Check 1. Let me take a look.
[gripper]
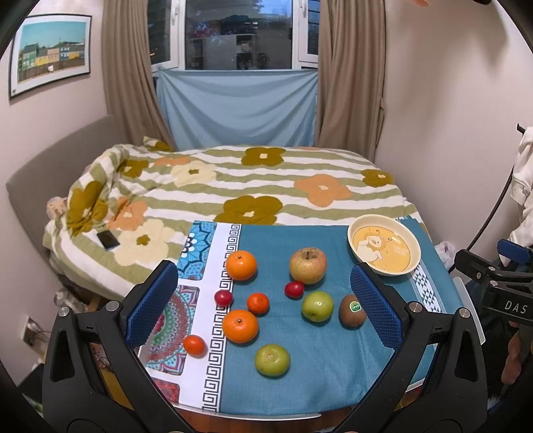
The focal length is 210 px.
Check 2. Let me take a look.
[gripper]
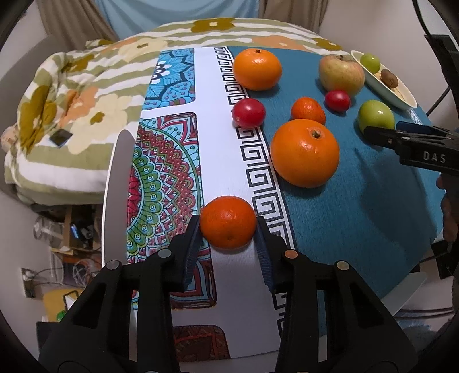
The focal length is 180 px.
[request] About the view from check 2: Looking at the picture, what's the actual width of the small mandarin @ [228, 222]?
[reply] 3.6 centimetres
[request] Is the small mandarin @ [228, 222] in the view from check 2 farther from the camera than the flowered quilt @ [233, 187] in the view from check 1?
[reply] No
